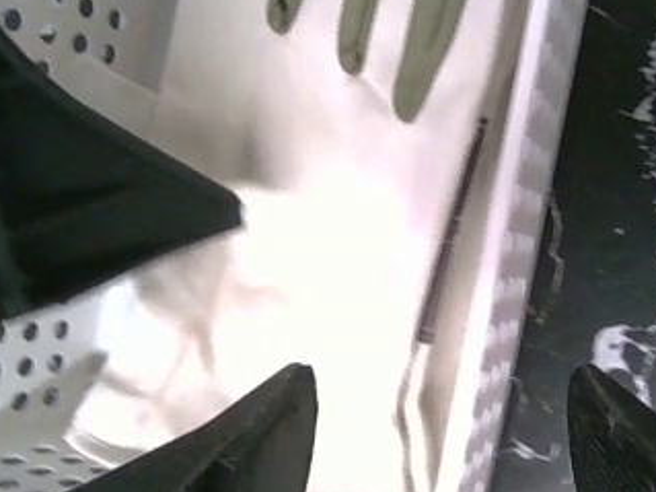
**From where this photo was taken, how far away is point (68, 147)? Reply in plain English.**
24.1cm from the camera.

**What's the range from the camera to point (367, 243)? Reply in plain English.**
Roughly 27.2cm from the viewpoint.

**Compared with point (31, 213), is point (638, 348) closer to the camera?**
no

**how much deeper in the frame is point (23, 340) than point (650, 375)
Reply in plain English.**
About 7.3cm further away.

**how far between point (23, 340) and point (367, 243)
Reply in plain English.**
That's roughly 16.0cm.

